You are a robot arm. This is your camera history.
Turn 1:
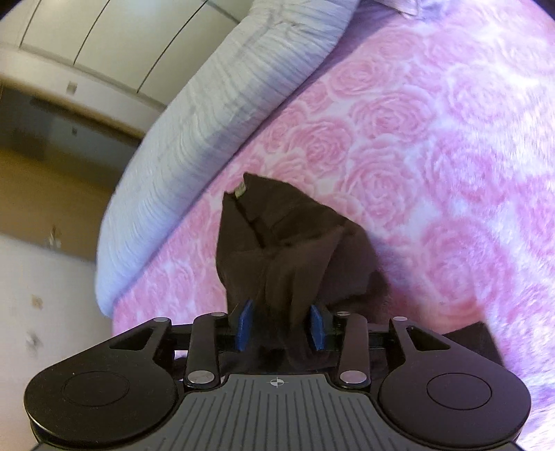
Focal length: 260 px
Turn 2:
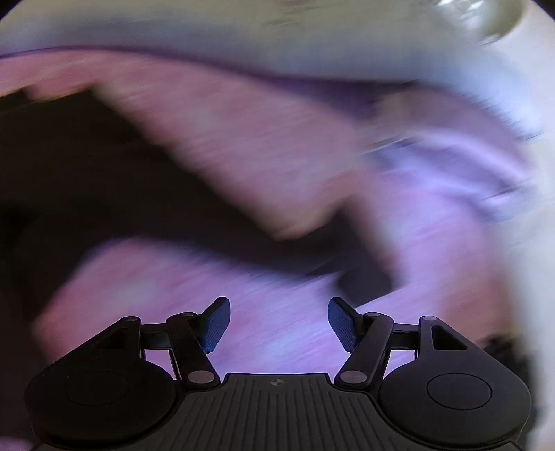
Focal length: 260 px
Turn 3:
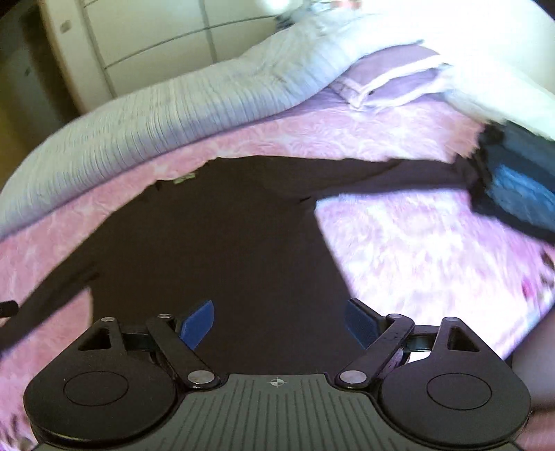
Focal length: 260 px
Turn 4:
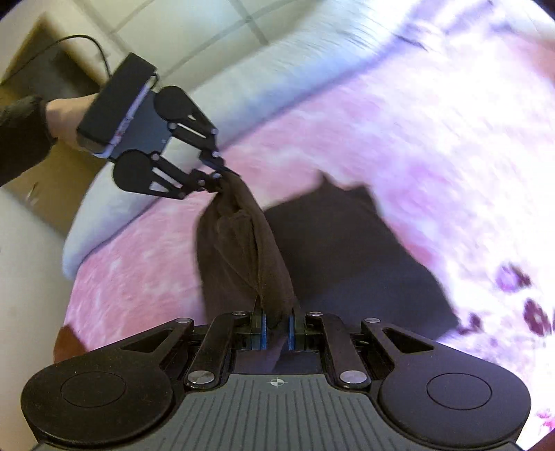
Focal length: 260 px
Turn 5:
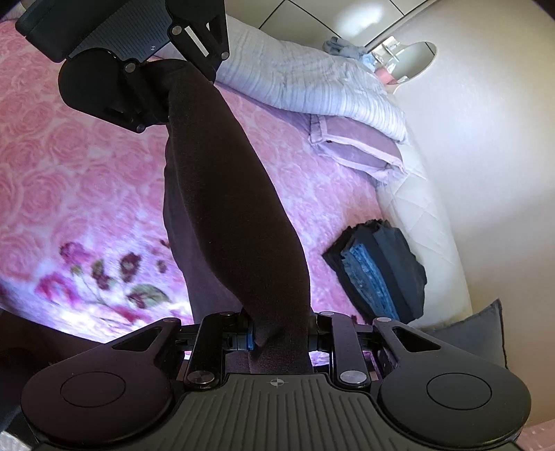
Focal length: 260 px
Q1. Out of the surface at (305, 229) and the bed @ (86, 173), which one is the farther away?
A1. It's the surface at (305, 229).

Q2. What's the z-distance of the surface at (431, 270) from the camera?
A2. Somewhere near 86.4 cm.

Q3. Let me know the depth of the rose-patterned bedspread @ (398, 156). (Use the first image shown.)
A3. It's 29.3 cm away.

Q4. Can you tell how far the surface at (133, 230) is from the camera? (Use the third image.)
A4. It's roughly 53.0 cm from the lens.

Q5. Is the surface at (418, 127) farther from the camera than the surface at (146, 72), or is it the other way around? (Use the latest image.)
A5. That would be the surface at (418, 127).

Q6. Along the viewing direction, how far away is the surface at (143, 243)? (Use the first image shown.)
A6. Around 70.4 cm.

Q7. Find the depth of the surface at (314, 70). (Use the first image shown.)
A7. I'd say 43.2 cm.

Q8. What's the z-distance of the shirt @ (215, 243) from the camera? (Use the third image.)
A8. Roughly 46.8 cm.

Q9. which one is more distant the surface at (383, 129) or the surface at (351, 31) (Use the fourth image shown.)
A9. The surface at (351, 31) sits farther back.

